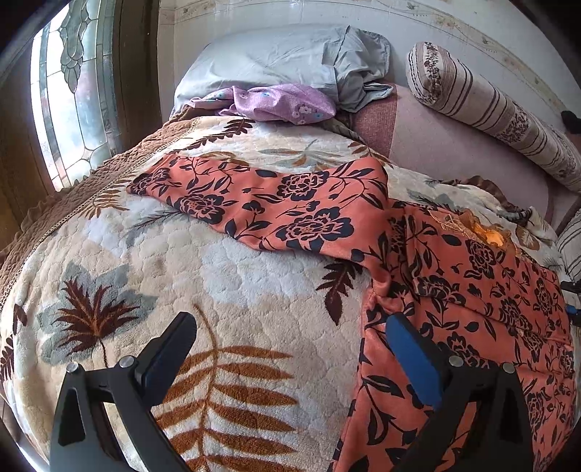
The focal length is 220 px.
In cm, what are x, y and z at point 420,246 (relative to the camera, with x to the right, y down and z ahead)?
(15.5, -0.4, 23.2)

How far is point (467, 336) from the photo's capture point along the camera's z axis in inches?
6.29

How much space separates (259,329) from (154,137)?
0.53 meters

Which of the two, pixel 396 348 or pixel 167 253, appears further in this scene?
pixel 167 253

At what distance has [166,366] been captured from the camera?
2.78 inches

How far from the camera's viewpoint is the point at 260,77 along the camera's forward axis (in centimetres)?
43.6

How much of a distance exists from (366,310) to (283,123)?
0.44 meters

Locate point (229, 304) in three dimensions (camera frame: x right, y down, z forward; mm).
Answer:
(-49, 45, 173)

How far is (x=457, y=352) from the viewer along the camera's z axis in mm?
143

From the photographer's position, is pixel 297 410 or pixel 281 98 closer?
pixel 297 410

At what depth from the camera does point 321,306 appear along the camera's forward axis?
182 mm

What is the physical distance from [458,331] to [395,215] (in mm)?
167

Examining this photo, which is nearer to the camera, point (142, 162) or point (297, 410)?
point (297, 410)

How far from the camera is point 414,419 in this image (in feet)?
0.34

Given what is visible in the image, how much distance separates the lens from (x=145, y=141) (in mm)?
401

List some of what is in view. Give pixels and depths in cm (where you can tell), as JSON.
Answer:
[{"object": "pink sheet", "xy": [454, 153], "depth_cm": 40.2}, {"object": "purple cloth", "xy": [280, 102], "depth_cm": 38.5}, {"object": "grey pillow", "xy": [276, 58], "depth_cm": 43.7}, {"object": "stained-glass window", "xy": [73, 91]}, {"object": "leaf-patterned blanket", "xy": [174, 254], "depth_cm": 20.3}, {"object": "striped bolster", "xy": [494, 109]}]

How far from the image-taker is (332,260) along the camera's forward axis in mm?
220

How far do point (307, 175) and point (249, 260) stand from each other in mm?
153
